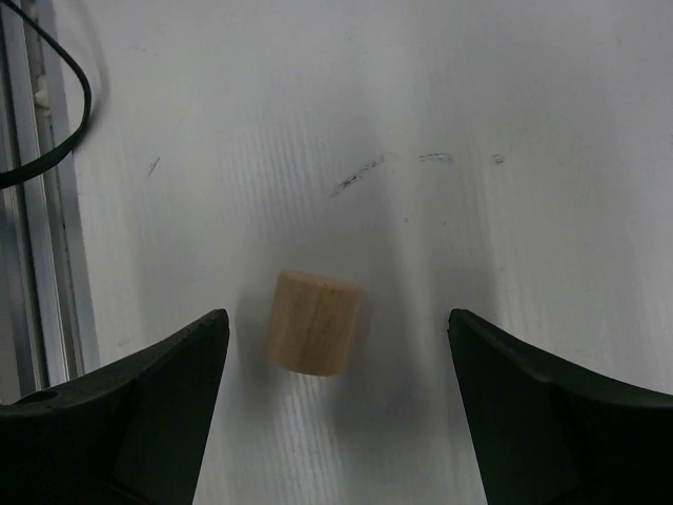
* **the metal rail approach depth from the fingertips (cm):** 4.2
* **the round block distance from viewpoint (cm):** 13.7
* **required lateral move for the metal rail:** left
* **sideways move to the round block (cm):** left by 0.8
